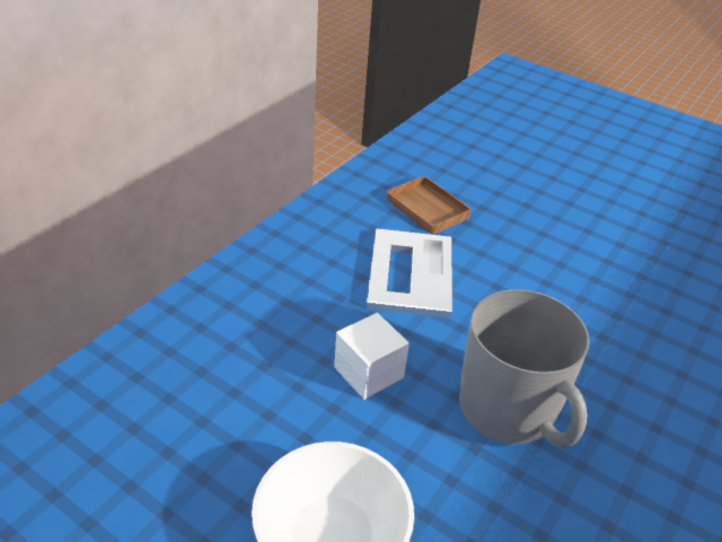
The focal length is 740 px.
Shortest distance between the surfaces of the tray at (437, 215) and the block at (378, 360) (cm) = 17.1 centimetres
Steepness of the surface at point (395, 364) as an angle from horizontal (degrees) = 90°
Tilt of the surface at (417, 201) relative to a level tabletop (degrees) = 0°
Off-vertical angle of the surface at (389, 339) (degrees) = 90°
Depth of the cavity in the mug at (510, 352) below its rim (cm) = 8.1 centimetres
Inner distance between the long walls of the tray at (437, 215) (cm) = 5.1 centimetres
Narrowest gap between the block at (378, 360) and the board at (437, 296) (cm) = 4.6 centimetres
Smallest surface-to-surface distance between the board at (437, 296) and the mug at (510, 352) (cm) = 6.3 centimetres
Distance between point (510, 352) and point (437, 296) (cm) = 9.2 centimetres
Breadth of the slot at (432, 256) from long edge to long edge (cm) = 1.9 centimetres
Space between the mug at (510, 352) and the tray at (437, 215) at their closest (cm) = 18.0 centimetres
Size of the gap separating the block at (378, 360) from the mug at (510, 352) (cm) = 4.3 centimetres
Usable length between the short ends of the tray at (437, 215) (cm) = 7.1 centimetres
